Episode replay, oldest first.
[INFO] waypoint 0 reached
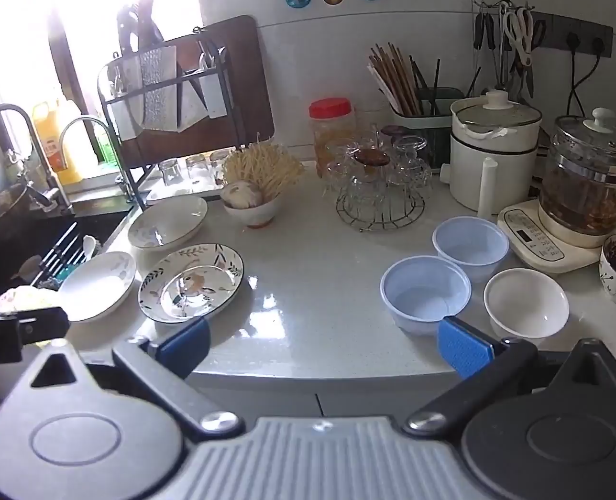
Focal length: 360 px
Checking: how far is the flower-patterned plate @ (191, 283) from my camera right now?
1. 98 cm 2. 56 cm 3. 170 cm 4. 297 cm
2
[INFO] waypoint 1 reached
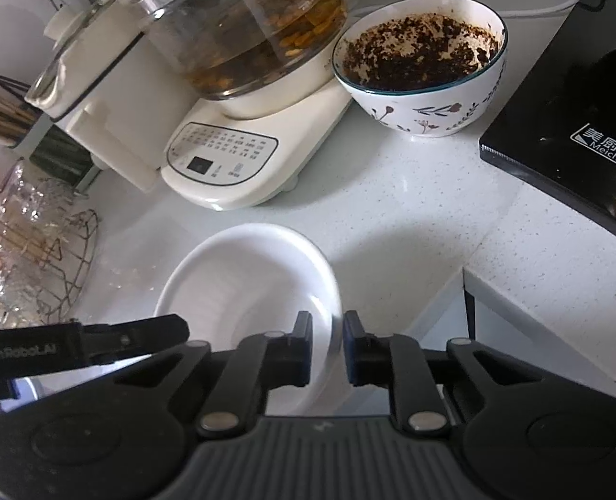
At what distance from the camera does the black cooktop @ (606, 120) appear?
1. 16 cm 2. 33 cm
1
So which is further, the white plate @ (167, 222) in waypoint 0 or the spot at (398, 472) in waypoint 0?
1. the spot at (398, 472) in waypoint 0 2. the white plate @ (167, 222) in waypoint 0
2
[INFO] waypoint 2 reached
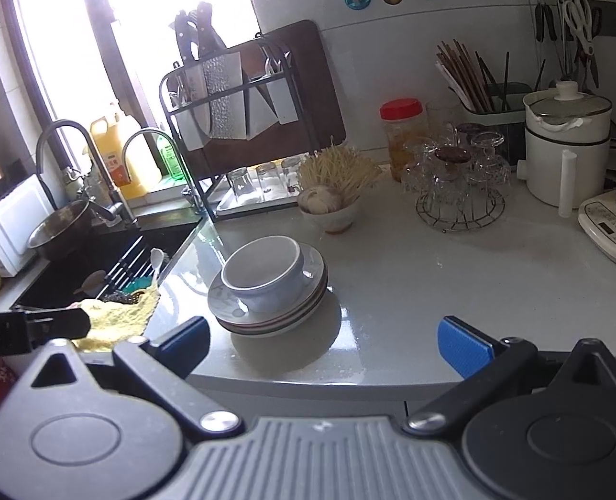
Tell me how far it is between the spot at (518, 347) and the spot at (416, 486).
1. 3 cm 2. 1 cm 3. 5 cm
3
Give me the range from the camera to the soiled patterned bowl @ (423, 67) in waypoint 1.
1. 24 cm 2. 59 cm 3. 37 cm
1
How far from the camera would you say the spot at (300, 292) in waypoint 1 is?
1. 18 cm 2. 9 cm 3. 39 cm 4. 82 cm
1
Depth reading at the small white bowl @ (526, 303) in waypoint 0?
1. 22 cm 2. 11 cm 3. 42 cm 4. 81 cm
3
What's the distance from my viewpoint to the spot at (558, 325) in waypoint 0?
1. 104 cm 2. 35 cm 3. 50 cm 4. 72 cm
2
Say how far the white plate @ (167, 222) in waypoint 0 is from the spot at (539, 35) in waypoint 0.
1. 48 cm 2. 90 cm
2
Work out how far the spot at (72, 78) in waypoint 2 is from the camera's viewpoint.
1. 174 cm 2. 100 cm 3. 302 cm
2
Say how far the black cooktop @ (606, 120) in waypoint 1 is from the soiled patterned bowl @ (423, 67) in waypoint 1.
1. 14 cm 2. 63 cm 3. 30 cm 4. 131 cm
1
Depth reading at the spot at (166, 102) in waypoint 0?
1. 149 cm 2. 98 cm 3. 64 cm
3
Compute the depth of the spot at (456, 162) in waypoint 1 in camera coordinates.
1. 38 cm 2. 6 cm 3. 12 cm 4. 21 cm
4
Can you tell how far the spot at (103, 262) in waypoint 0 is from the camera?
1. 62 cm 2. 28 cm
1
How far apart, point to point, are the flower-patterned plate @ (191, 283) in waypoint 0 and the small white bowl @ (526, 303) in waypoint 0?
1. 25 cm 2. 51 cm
2
